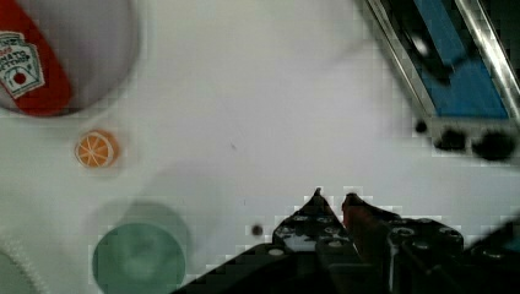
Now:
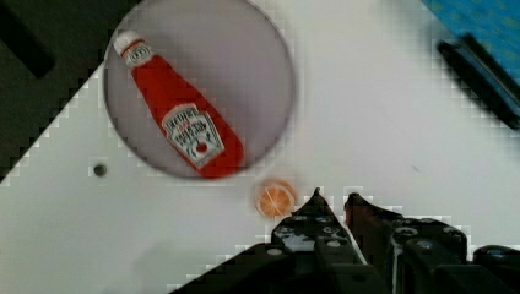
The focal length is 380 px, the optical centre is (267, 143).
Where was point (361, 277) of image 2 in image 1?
on the gripper
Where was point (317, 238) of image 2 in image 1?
on the gripper
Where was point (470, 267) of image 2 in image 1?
on the gripper
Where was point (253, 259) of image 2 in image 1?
on the gripper
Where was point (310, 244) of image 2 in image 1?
on the gripper
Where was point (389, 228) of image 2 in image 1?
on the gripper
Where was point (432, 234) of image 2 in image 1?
on the gripper
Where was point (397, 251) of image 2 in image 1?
on the gripper
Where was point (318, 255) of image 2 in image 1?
on the gripper
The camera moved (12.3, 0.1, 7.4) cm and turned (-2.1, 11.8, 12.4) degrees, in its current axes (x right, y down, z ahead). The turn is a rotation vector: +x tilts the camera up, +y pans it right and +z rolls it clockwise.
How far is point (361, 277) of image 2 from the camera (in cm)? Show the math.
Same point in image 1: it moves with the camera, so can't triangulate
Estimated depth ≈ 8.7 cm
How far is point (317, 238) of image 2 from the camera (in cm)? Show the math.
Same point in image 1: it moves with the camera, so can't triangulate
Estimated depth ≈ 11.6 cm
